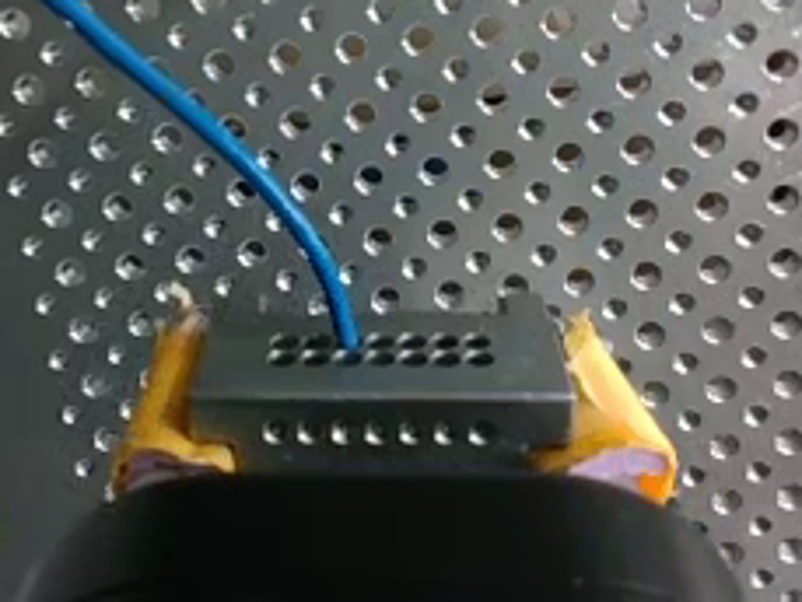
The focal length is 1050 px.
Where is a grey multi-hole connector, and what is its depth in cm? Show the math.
Location: (450, 397)
Endpoints: (194, 388), (568, 383)
Size in pixels = sqrt((568 - 194)^2 + (388 - 383)^2) = 374 px
Physical size ≈ 4.0 cm
Depth = focal length * physical size / size in pixels = 1050 * 4.0 / 374 = 11.2 cm
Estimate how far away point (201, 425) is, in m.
0.113
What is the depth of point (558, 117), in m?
0.310
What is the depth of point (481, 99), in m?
0.312
